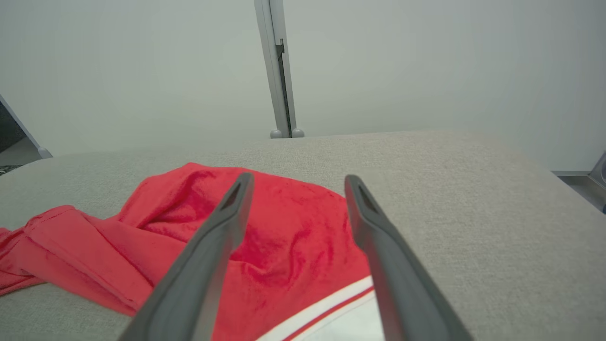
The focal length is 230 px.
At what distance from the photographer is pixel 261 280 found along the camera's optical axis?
0.199 m

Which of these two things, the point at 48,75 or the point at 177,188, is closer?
the point at 177,188

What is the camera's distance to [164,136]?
794 millimetres

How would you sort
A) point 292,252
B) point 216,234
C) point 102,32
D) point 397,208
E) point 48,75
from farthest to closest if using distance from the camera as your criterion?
point 48,75
point 102,32
point 397,208
point 292,252
point 216,234

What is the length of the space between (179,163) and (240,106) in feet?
1.174

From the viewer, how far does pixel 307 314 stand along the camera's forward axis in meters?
0.180

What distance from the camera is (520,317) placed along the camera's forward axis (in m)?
0.168

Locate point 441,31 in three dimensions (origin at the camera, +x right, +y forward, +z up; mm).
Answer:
(336, 544, 329)

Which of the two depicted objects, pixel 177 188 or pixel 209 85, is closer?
pixel 177 188

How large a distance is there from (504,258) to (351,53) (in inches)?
21.48

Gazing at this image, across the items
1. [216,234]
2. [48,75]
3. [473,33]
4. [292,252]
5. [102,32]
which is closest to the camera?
[216,234]

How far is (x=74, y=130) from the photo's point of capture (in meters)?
0.817

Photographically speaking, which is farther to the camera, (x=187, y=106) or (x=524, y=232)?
(x=187, y=106)

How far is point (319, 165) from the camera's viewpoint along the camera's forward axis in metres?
0.350

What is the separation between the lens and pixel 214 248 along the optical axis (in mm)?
70

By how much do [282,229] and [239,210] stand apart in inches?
5.82

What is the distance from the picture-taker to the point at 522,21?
51.0cm

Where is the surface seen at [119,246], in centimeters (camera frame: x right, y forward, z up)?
(-17.9, 22.2, -7.7)

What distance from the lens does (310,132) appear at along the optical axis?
73.8 cm

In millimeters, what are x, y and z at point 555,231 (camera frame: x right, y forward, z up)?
(259, 223, -65)

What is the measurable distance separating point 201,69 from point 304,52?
297mm

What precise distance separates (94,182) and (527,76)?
0.995 metres

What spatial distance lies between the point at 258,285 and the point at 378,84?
60.0cm
